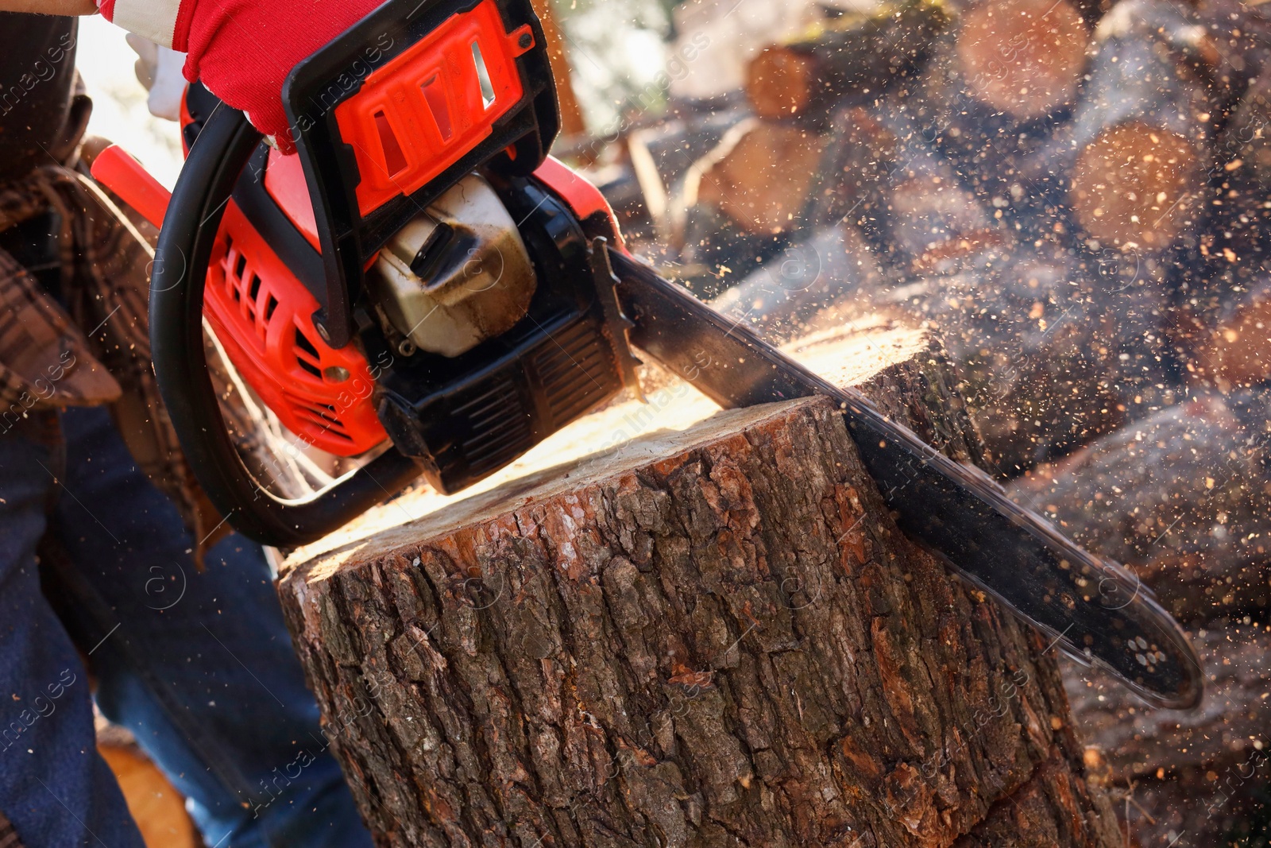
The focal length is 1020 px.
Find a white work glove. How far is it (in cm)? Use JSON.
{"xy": [160, 76], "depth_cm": 68.2}
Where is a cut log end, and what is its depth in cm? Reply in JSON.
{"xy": [1137, 186], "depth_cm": 119.3}
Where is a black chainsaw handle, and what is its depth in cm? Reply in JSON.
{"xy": [192, 360], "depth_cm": 61.6}
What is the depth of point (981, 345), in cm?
114.4
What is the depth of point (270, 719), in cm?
93.9
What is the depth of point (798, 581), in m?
0.628
